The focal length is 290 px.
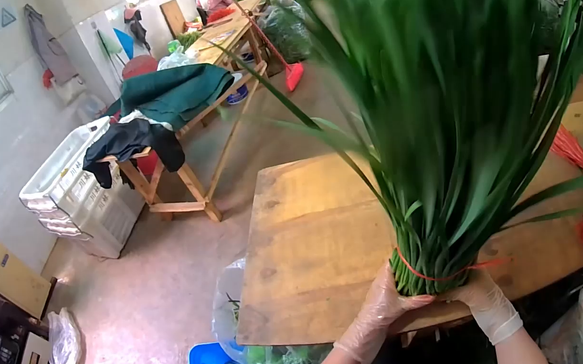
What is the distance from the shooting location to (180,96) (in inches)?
48.68

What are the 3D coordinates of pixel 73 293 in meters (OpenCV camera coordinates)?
(-1.319, 0.732, 1.344)

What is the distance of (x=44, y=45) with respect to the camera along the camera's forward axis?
1.508 metres

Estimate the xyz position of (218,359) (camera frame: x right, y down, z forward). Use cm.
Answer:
(-26.5, 67.8, 94.0)

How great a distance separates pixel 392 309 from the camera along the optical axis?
0.387 metres

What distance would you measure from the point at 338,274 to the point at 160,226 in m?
1.342

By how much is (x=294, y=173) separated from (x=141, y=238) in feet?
4.103

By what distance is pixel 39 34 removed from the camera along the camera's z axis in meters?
1.436

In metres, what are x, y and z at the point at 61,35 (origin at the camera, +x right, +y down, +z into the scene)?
(-1.981, -1.214, 1.708)

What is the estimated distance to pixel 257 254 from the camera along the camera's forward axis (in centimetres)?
59.3

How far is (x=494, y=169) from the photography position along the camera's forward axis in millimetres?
187

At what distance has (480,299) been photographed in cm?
34.8

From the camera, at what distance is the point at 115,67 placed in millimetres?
2170

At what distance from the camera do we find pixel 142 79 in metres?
1.191

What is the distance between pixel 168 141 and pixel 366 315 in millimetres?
957
